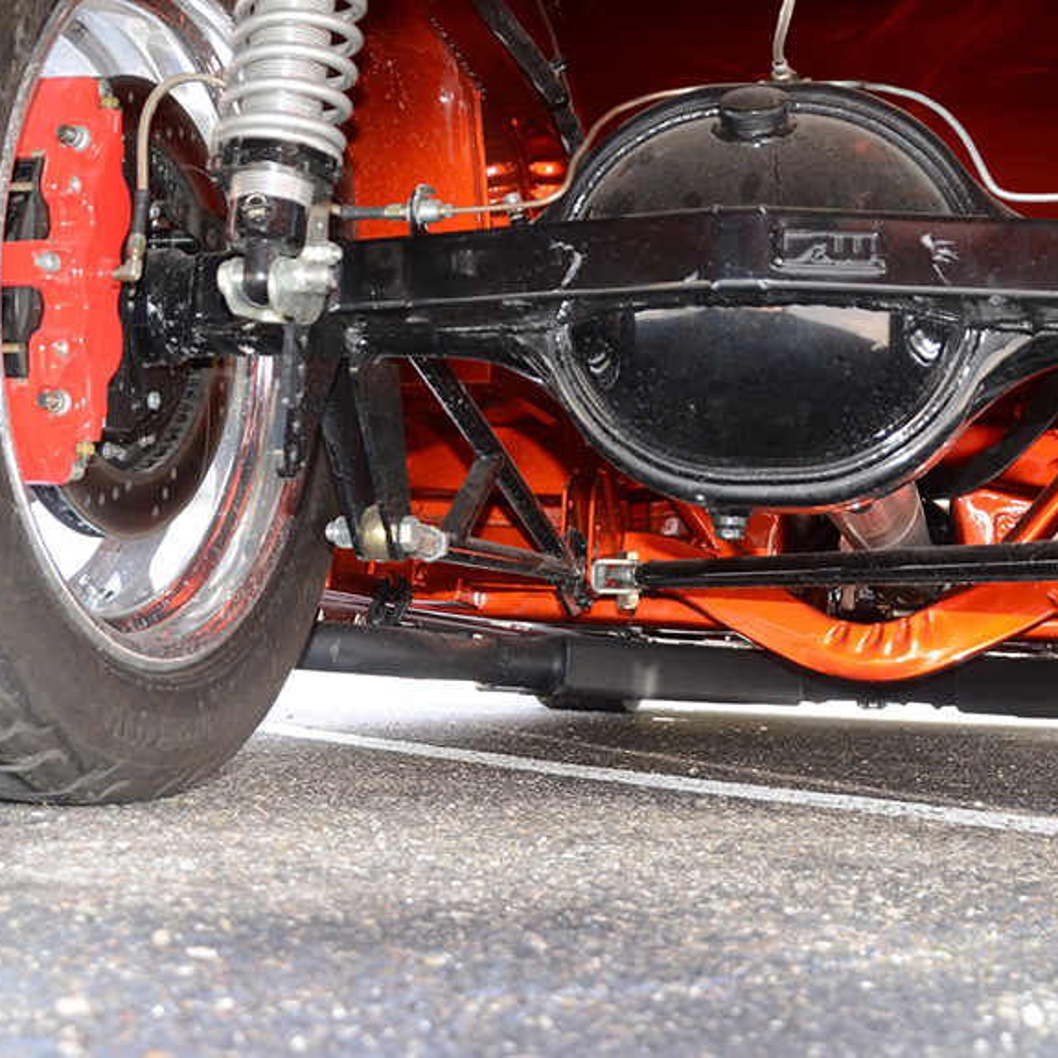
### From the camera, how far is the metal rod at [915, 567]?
approx. 1.2 m

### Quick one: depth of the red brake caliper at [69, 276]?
approx. 1.1 m

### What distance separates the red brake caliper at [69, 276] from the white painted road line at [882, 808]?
approx. 0.7 m

